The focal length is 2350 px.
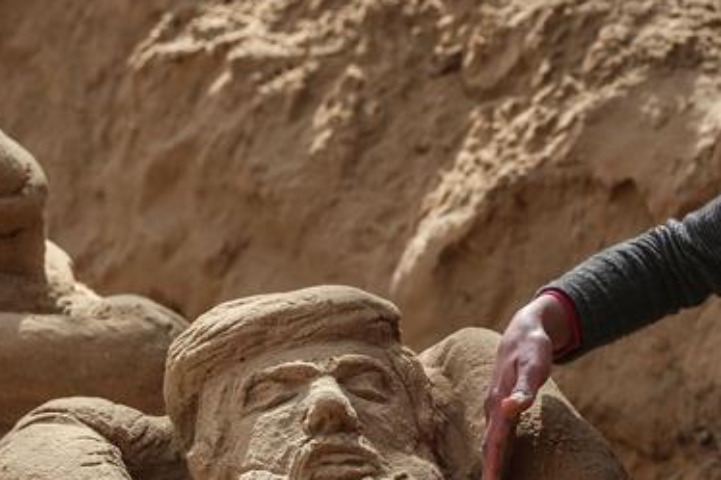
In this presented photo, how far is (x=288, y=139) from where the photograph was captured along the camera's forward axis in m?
7.29

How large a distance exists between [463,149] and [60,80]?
181 centimetres

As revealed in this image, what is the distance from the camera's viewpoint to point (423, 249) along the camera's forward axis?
6.68 metres

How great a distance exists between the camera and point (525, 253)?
6565mm

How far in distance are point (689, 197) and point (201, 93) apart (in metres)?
2.02

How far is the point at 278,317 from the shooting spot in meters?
4.14

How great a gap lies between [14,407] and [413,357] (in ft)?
3.77

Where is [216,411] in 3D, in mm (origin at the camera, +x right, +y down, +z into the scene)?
(-251, 300, 4126)

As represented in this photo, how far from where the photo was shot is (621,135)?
6415 mm

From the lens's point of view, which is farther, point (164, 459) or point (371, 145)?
point (371, 145)

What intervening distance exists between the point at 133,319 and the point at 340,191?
204cm

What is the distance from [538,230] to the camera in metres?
6.56

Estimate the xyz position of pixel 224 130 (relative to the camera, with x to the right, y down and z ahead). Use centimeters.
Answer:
(-43, -35, 743)

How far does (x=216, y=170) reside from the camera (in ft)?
24.3

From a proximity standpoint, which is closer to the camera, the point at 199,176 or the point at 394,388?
the point at 394,388

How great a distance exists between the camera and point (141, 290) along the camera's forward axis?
7.49 meters

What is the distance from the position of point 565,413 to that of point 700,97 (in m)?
2.45

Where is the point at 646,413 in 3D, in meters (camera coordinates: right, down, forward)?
(0.76, 0.46, 6.18)

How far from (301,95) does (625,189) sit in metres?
1.32

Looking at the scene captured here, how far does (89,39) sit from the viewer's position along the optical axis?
8.03 meters

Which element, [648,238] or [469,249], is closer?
[648,238]
